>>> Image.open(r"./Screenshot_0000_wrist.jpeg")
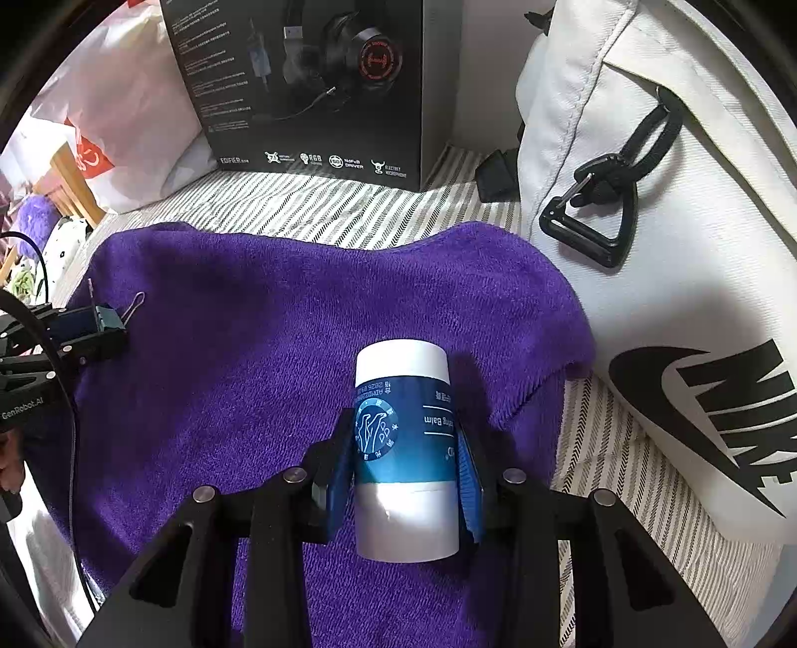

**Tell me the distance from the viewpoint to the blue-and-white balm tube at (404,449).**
88 millimeters

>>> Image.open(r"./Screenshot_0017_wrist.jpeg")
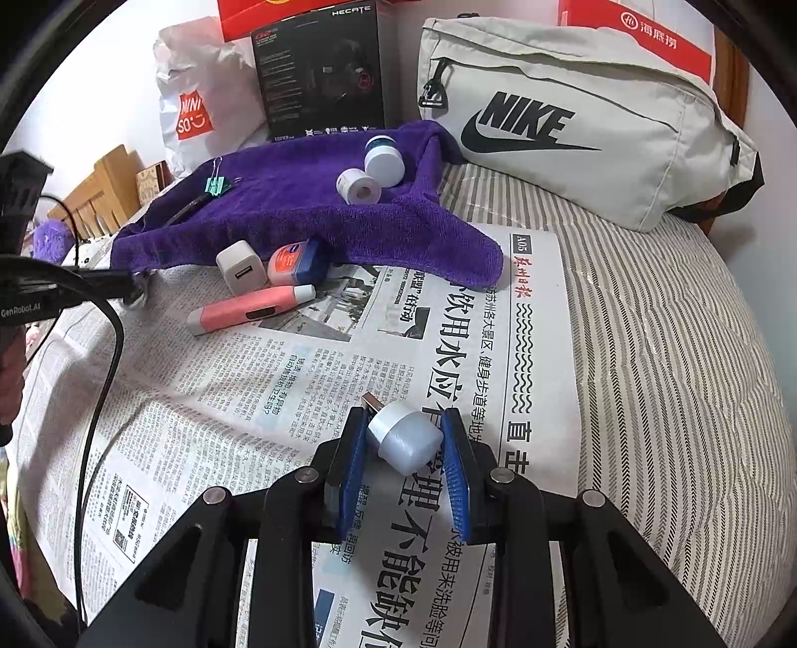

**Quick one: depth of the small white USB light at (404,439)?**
101 millimeters

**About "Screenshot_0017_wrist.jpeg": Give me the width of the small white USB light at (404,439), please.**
20 millimeters

